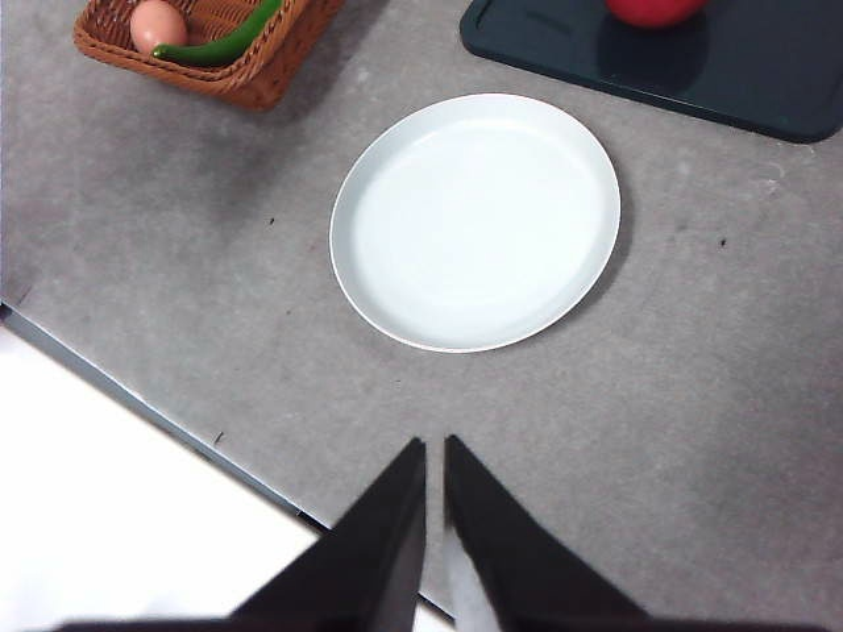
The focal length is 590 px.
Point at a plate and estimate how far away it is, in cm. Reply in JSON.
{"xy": [476, 220], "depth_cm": 38.9}
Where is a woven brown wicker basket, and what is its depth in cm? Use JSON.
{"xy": [253, 82], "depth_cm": 43.4}
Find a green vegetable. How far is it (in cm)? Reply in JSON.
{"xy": [220, 52], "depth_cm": 44.8}
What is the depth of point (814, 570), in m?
0.278
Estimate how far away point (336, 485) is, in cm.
35.0
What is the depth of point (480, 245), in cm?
38.1
